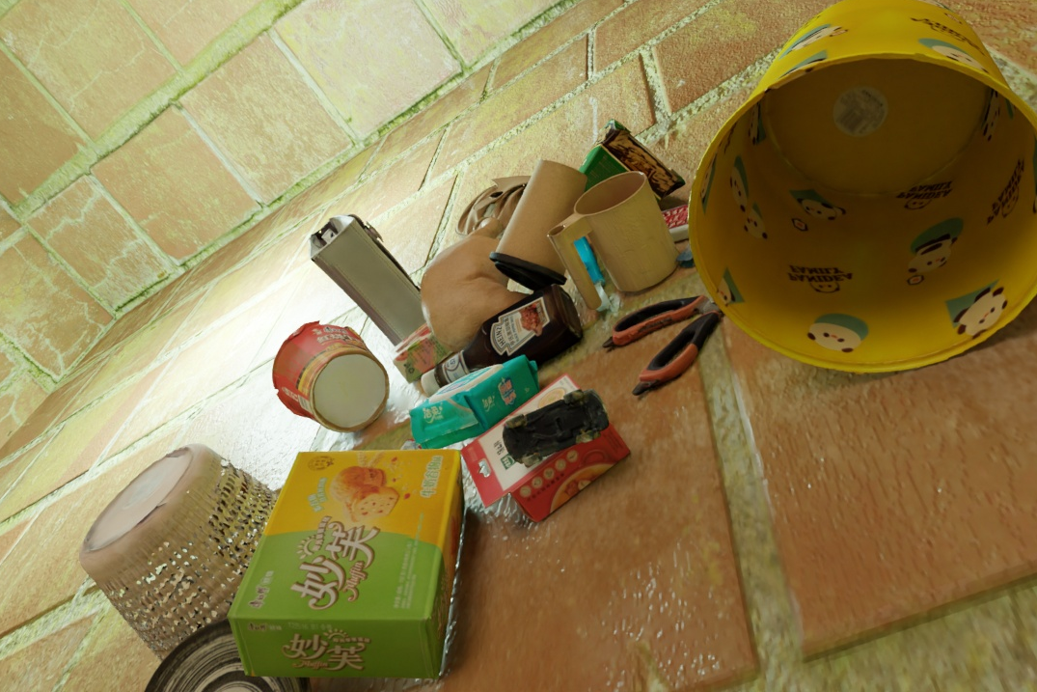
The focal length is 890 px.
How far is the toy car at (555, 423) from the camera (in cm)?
72.6
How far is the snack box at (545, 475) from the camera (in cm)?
79.0
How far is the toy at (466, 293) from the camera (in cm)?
111.0
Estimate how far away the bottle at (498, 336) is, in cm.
99.6
